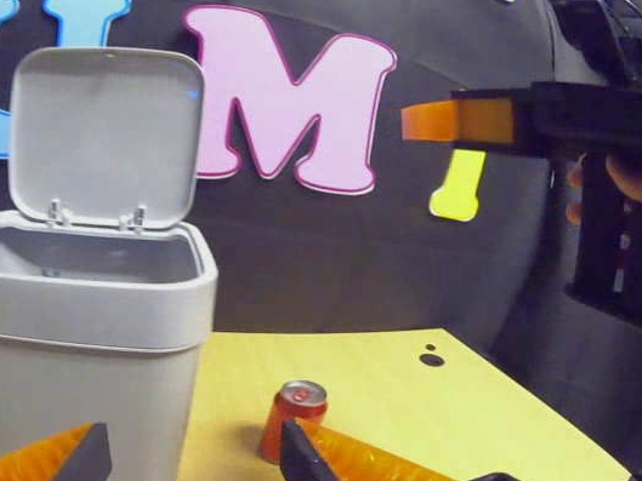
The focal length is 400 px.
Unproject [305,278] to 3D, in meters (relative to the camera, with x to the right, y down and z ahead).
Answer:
(-0.029, 0.081, 0.737)

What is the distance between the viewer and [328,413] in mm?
538

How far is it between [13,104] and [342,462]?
40.9 cm

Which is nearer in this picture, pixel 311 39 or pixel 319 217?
pixel 311 39

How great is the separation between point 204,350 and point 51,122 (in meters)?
0.503

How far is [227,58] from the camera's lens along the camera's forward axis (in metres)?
0.505

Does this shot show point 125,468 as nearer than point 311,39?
Yes

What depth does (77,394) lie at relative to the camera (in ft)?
0.654

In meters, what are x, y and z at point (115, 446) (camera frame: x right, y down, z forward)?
(-0.142, 0.183, 0.226)

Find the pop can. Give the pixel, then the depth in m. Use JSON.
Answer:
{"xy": [299, 396], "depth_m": 0.402}

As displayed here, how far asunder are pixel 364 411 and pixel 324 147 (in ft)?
1.583

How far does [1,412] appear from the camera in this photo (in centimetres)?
18.3

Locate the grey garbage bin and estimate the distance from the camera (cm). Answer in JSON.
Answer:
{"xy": [69, 370], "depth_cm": 19.1}

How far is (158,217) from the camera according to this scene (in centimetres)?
36.9

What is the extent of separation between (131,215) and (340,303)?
0.533m

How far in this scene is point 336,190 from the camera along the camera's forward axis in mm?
673

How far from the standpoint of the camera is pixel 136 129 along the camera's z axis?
12.95 inches

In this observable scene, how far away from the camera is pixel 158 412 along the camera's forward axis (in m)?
0.229

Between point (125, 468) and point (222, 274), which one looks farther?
point (222, 274)
